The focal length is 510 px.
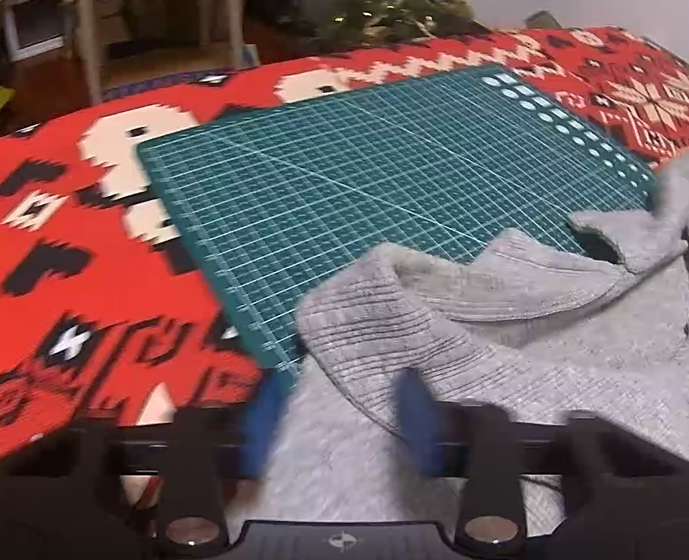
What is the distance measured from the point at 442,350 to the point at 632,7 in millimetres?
1464

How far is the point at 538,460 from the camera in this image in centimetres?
8.8

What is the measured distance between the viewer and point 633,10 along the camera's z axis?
1.12m

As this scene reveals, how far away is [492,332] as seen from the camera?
17.8 cm

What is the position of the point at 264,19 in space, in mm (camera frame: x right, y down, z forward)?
(-273, -883, 1552)

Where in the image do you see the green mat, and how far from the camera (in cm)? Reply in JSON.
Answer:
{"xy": [385, 177], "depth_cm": 26.4}

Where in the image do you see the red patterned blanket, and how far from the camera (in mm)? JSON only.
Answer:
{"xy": [3, 266], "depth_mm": 195}

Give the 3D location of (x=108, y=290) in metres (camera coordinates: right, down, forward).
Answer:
(-0.098, 0.005, 0.195)

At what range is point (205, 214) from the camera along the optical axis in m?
0.23

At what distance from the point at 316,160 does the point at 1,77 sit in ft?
4.50

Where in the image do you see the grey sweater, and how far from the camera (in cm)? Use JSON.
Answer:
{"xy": [583, 348], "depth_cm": 19.7}

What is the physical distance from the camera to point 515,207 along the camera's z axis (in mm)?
261

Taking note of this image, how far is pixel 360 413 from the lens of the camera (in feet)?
0.52

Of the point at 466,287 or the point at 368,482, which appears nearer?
the point at 368,482

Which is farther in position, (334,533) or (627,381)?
(627,381)

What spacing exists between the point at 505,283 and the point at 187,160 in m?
0.17

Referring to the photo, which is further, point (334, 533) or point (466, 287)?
point (466, 287)

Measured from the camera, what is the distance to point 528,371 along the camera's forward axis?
0.565 feet

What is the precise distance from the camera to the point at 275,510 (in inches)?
5.23

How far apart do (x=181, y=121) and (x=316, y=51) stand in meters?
1.26
